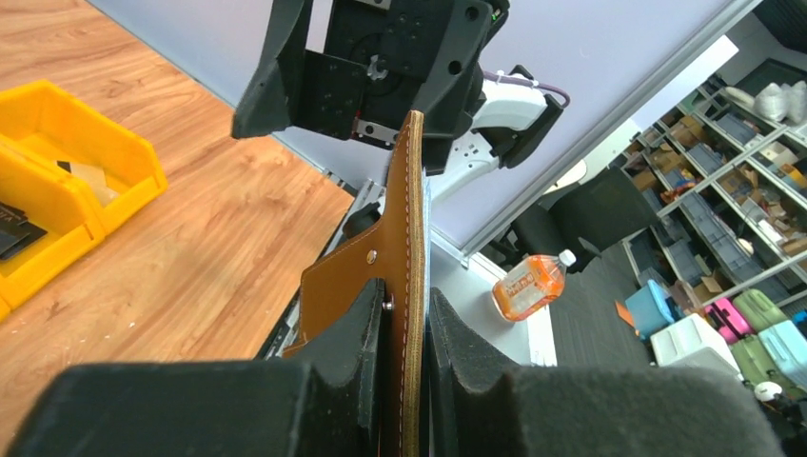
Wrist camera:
1. Does the part of the yellow tray at pixel (x=54, y=130) lie within pixel columns width / 2 to width?
1. yes 2. no
2
2. If the orange bottle at pixel (x=528, y=289) gets towed away from the middle of the image, which side goes last, left or right?
1. right 2. left
2
